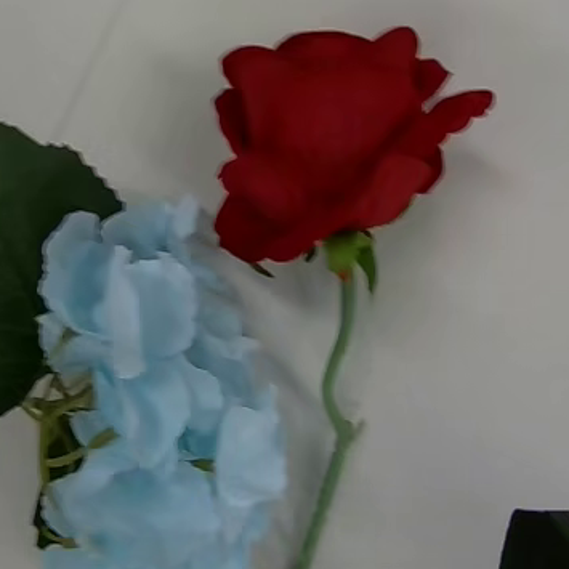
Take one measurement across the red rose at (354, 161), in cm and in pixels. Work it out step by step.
Real span ≈ 6.1 cm
Endpoints: (349, 35), (357, 230)
Apparent span = √((357 − 349)² + (230 − 35)²) = 195 px
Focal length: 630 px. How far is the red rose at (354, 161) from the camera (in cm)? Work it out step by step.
Distance from the camera = focal length × real span ÷ apparent span = 630 × 6.1 ÷ 195 = 19.7 cm
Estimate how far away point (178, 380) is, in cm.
17.7
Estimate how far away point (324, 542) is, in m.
0.262
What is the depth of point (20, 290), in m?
0.203
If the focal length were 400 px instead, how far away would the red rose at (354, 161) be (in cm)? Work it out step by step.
Distance from the camera = focal length × real span ÷ apparent span = 400 × 6.1 ÷ 195 = 12.5 cm
